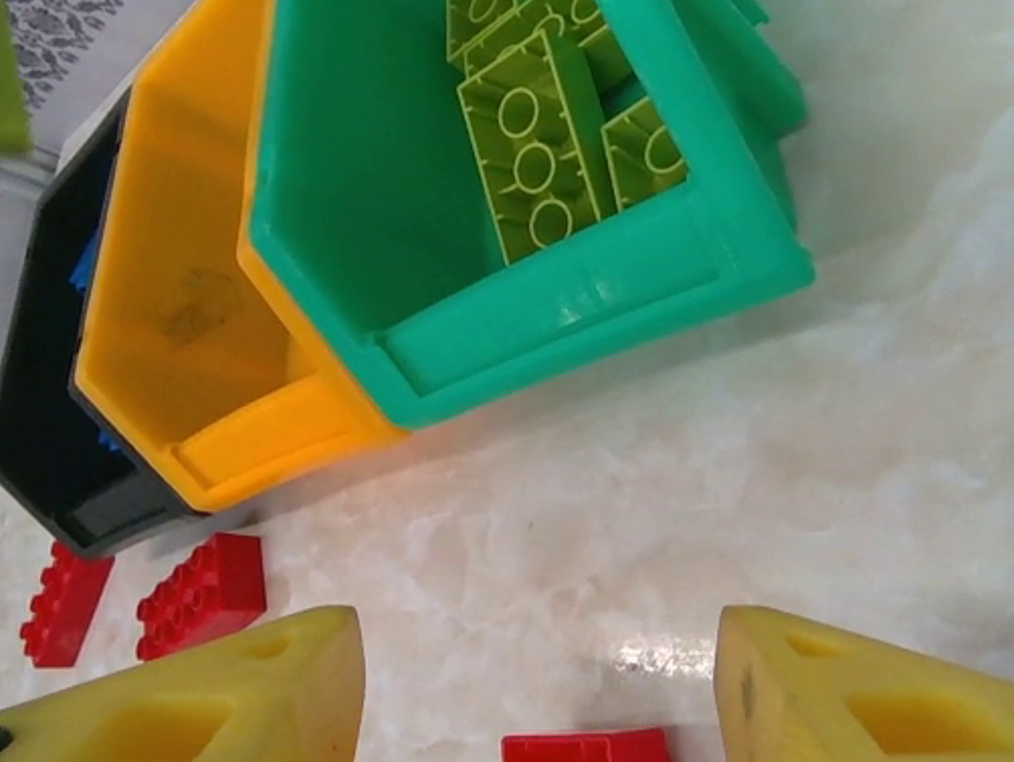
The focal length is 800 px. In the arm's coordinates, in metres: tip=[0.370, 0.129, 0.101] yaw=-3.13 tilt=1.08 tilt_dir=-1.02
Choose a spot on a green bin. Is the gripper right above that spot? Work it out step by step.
Green bin: at (556, 326)
Spot straight below the gripper: (864, 659)
Offset right in the image ~ -0.043 m
Offset up in the image ~ 0.073 m
Image right, in the arm's axes = (cos(yaw), sin(yaw)) = (cos(-3.13), sin(-3.13)) = (-1.000, -0.012)
Image up, in the arm's axes = (-sin(yaw), cos(yaw)) = (0.012, -1.000)
Move = offset right * image right + offset up * image up = -0.043 * (-1.000, -0.012) + 0.073 * (0.012, -1.000) = (0.044, -0.072) m
Target = tip + move = (0.370, 0.129) + (0.044, -0.072) = (0.414, 0.057) m
Length of the move = sqrt(0.044**2 + (-0.072)**2) = 0.084 m
Lined up (within 0.02 m)? 0.084 >= 0.02, so no
